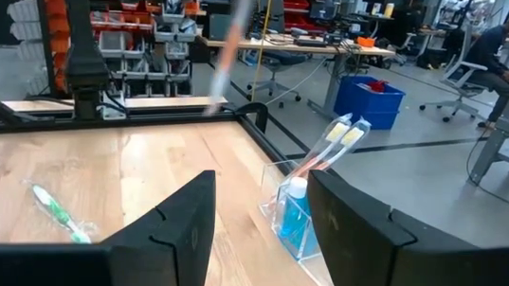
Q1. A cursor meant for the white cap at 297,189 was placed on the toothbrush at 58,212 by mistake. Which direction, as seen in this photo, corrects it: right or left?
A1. right

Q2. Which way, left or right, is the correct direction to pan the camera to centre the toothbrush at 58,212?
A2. left

